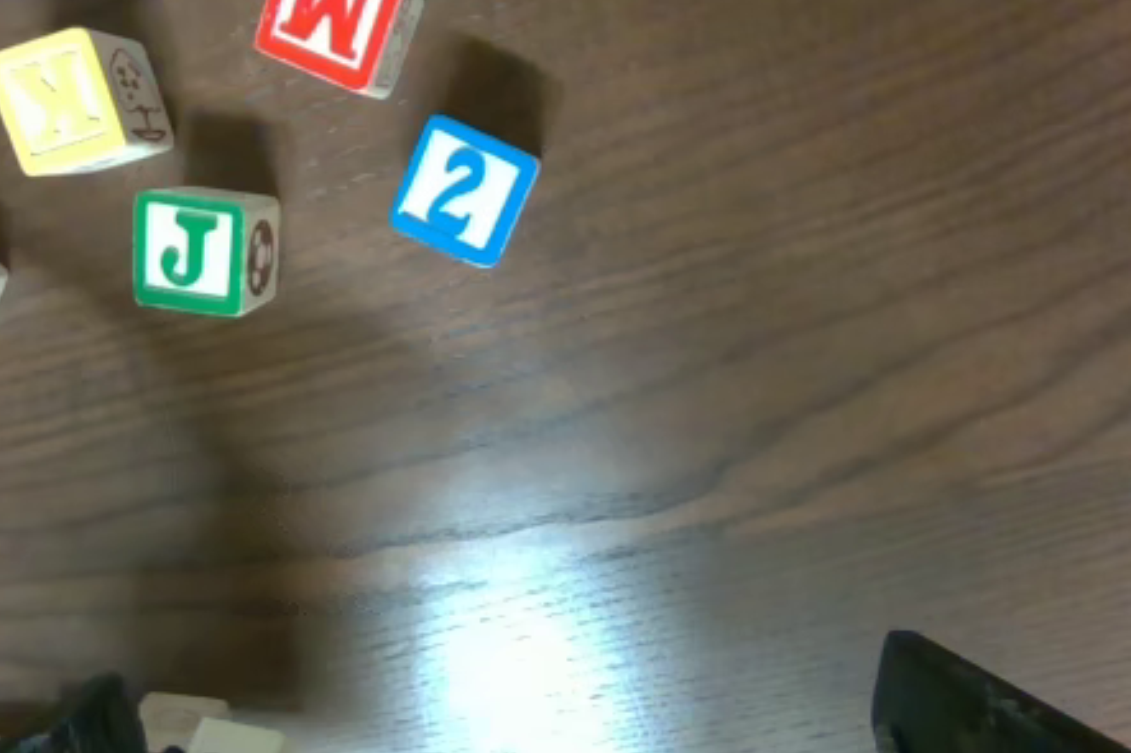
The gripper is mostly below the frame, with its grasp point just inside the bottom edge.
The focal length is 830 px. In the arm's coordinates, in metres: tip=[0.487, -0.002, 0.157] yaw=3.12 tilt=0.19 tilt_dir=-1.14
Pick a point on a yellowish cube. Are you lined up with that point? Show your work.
Yellowish cube: pixel (72, 80)
Where the gripper would land: (531, 396)
Error right in the picture ≈ -0.116 m
Error up in the picture ≈ 0.088 m
Picture right, in the arm's axes = (cos(yaw), sin(yaw)) = (cos(3.12), sin(3.12)) = (-1.000, 0.022)
Picture up, in the arm's axes = (-sin(yaw), cos(yaw)) = (-0.022, -1.000)
Move = error right × picture right + error up × picture up = -0.116 × (-1.000, 0.022) + 0.088 × (-0.022, -1.000) = (0.114, -0.091) m
New position = tip + move = (0.487, -0.002) + (0.114, -0.091) = (0.601, -0.093) m
Distance to move = √(0.114² + (-0.091)²) = 0.146 m
Lined up (within 0.02 m)? 0.146 ≥ 0.02, so no
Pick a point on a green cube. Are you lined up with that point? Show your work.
Green cube: pixel (202, 231)
Where the gripper would land: (531, 396)
Error right in the picture ≈ -0.085 m
Error up in the picture ≈ 0.050 m
Picture right, in the arm's axes = (cos(yaw), sin(yaw)) = (cos(3.12), sin(3.12)) = (-1.000, 0.022)
Picture up, in the arm's axes = (-sin(yaw), cos(yaw)) = (-0.022, -1.000)
Move = error right × picture right + error up × picture up = -0.085 × (-1.000, 0.022) + 0.050 × (-0.022, -1.000) = (0.084, -0.052) m
New position = tip + move = (0.487, -0.002) + (0.084, -0.052) = (0.571, -0.054) m
Distance to move = √(0.084² + (-0.052)²) = 0.099 m
Lined up (within 0.02 m)? 0.099 ≥ 0.02, so no
